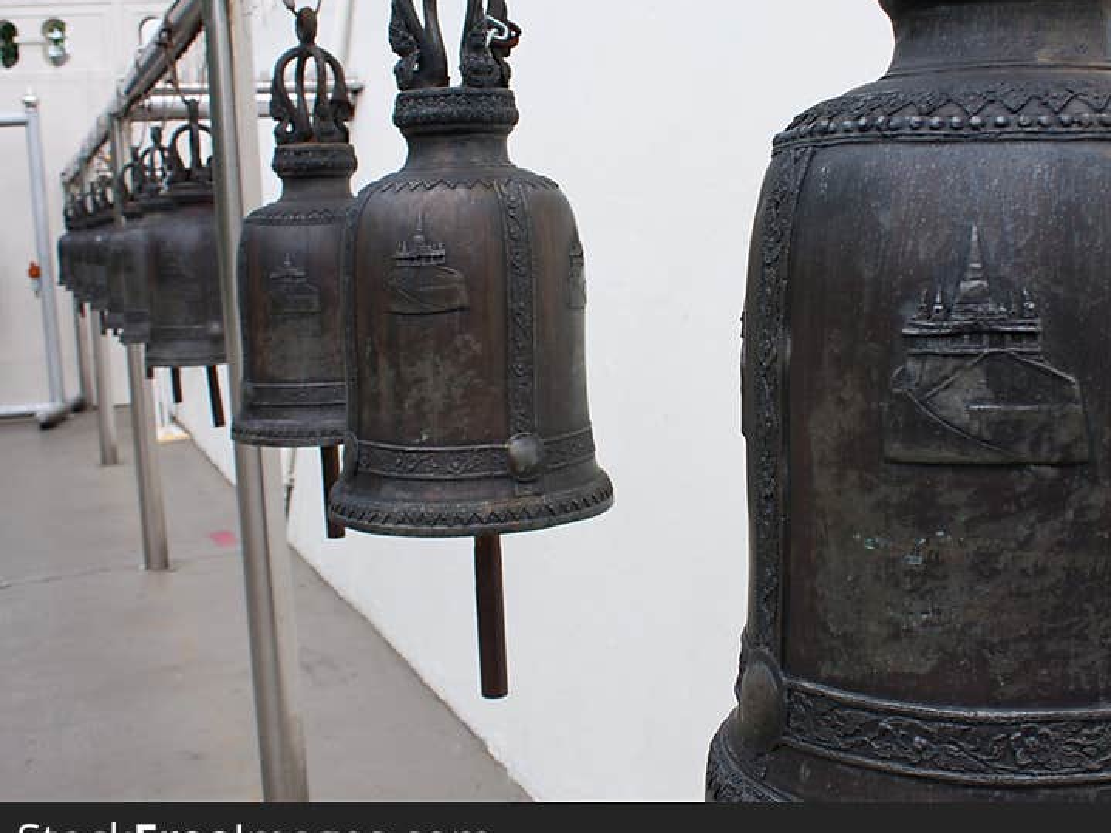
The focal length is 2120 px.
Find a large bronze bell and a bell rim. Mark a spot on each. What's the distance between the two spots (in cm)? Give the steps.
Large bronze bell: at (302, 263), depth ≈ 333.5 cm
Bell rim: at (468, 513), depth ≈ 265.5 cm
Gap across the image ≈ 48.7 cm
Depth gap = 333.5 − 265.5 = 68.0 cm
Total distance = √(gap across the image² + depth gap²) = √(48.7² + 68.0²) = 83.6 cm
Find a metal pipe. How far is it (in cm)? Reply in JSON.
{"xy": [252, 464], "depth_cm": 426.0}
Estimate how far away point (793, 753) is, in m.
2.052
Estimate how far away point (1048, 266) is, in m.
1.939
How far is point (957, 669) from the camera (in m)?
1.983
